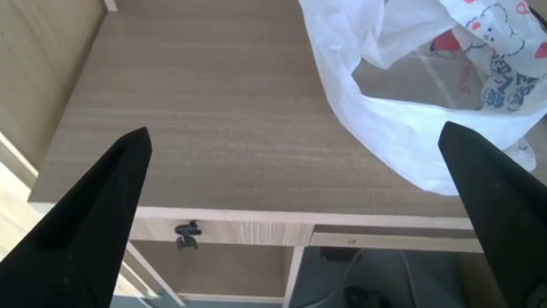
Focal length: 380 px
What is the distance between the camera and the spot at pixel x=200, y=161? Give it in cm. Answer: 41.9
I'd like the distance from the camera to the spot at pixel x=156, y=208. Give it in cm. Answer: 38.8
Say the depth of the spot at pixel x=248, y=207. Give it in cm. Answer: 38.9
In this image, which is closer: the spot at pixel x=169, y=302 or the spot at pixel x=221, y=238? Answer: spot at pixel x=221, y=238
